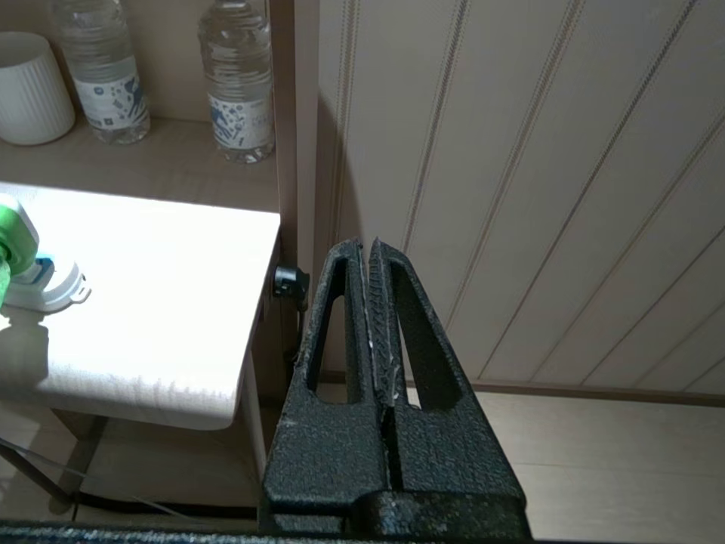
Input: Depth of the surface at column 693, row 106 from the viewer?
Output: Somewhere near 598 mm.
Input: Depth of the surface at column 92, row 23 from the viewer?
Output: Somewhere near 438 mm.
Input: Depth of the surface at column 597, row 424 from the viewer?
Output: Somewhere near 1168 mm.
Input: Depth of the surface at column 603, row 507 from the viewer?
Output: Somewhere near 1049 mm.
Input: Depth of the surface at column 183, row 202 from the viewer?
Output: Somewhere near 480 mm.
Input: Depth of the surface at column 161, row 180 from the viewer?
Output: Somewhere near 500 mm.
